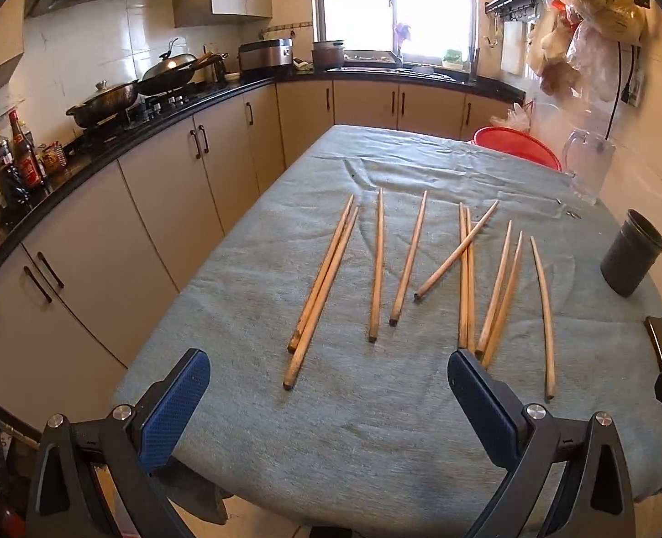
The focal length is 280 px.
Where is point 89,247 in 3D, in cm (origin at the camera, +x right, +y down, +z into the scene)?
(-69.4, -6.2, 58.1)

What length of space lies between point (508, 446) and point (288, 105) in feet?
5.857

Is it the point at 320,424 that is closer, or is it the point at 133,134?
the point at 320,424

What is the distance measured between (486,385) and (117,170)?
94.7 cm

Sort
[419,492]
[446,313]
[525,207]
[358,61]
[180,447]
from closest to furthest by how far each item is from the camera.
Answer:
[419,492] → [180,447] → [446,313] → [525,207] → [358,61]

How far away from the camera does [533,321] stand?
0.724 feet

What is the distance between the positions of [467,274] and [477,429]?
21.2 centimetres

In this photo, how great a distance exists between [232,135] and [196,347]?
1.231 metres

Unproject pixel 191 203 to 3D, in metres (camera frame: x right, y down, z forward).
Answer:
(-0.563, -0.264, 1.017)

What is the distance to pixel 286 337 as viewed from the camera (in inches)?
8.71

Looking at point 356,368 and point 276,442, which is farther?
point 356,368

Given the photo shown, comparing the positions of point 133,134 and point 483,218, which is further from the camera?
point 133,134

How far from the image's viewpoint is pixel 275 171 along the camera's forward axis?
1678 mm

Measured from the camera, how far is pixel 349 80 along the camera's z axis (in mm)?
1293

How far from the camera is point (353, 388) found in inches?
7.43

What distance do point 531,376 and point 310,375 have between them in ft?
0.613

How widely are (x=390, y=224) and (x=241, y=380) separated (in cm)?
23.8

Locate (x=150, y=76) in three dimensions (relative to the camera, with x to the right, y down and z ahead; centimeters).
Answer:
(-79.8, -85.9, 82.8)

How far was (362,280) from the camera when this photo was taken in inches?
10.50

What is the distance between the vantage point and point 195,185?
3.314 feet

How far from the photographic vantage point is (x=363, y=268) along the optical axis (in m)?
0.278

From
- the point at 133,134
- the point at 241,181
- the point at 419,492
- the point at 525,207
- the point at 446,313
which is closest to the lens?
the point at 419,492

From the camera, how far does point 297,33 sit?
1508 millimetres
